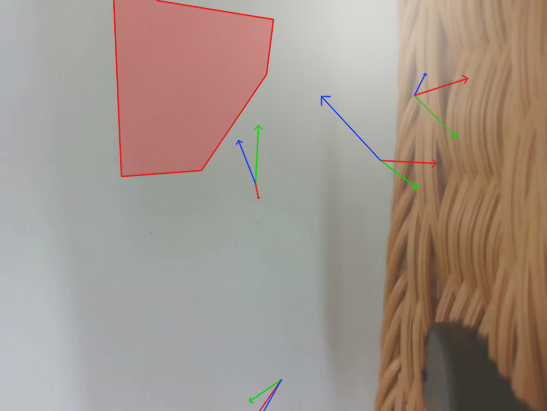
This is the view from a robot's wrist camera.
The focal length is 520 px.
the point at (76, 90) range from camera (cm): 19.0
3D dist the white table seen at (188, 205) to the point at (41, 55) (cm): 7.6
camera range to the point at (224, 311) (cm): 22.9
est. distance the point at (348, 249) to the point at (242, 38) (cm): 11.0
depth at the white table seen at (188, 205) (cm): 21.5
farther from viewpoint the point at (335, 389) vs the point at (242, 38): point at (335, 389)
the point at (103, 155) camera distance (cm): 19.7
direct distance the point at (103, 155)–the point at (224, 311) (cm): 8.3
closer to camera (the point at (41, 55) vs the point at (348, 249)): point at (41, 55)
